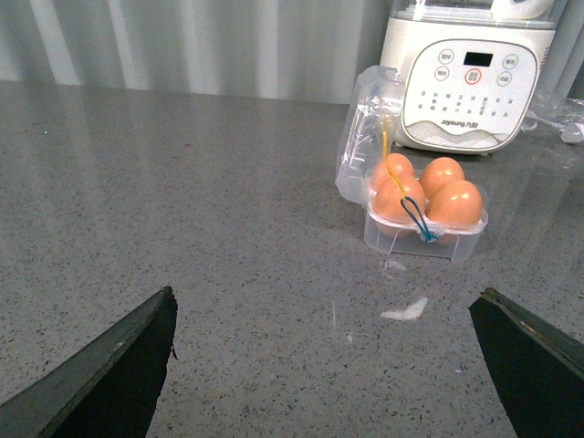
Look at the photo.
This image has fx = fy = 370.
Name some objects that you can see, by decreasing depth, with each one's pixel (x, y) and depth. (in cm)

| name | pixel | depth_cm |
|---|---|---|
| clear plastic bag | [549, 116] | 64.7 |
| orange egg | [442, 171] | 33.4 |
| orange egg | [400, 163] | 32.9 |
| orange egg | [386, 203] | 30.3 |
| orange egg | [458, 202] | 29.5 |
| clear plastic container | [378, 95] | 28.0 |

